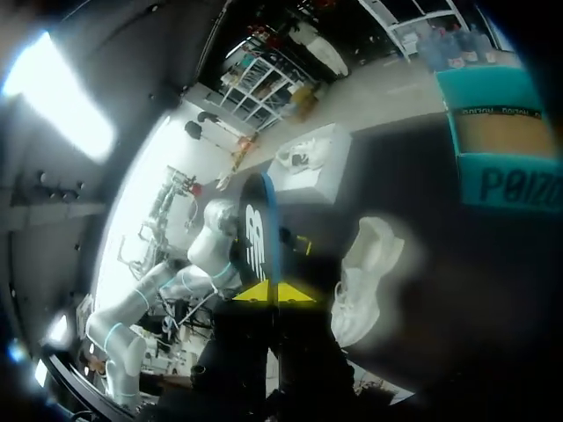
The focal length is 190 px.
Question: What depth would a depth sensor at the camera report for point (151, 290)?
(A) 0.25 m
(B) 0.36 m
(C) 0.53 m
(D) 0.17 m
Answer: C

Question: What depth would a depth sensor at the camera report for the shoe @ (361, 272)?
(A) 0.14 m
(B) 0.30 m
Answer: B

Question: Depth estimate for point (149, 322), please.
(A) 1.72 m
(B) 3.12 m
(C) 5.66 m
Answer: B

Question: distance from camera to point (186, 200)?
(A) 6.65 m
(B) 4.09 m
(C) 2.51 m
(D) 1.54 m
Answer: B

